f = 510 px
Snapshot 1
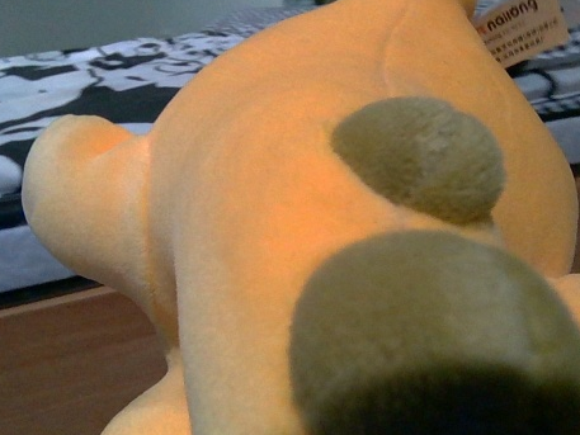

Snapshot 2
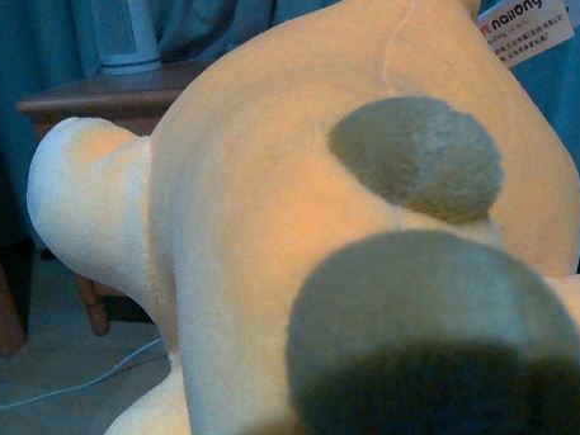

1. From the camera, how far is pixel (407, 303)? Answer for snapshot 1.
Roughly 5.5 centimeters from the viewpoint.
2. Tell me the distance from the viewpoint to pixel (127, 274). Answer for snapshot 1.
12.3 centimeters or so.
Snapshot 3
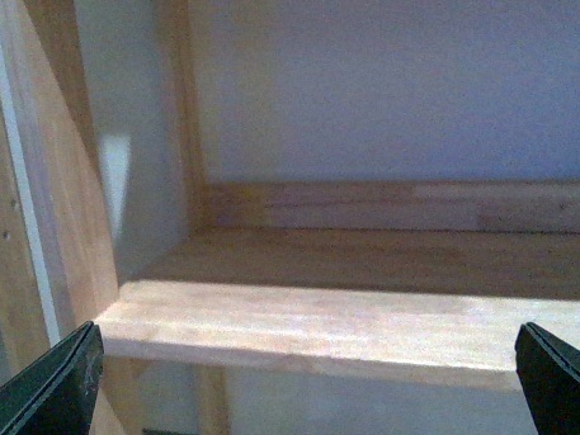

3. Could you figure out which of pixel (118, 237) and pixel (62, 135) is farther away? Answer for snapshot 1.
I'd go with pixel (62, 135).
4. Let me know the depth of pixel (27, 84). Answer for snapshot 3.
32.8 centimeters.
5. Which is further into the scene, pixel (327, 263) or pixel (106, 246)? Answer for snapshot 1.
Pixel (106, 246).
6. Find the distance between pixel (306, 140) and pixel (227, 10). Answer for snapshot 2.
Estimated: 103.7 centimeters.
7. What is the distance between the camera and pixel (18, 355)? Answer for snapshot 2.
That's 99.7 centimeters.
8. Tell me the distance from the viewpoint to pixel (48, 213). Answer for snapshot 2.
Around 13.4 centimeters.
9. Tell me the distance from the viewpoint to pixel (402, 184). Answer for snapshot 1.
6.6 centimeters or so.
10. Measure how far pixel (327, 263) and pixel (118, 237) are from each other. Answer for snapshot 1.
Somewhere around 7.7 centimeters.
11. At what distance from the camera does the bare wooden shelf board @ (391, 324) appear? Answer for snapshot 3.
About 38.2 centimeters.
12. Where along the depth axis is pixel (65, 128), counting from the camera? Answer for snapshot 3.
Roughly 35.6 centimeters.
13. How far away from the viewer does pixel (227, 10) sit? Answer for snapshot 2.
Around 101.7 centimeters.
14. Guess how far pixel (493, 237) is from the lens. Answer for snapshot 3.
Maybe 53.6 centimeters.
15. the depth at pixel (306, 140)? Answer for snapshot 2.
I'd estimate 7.1 centimeters.
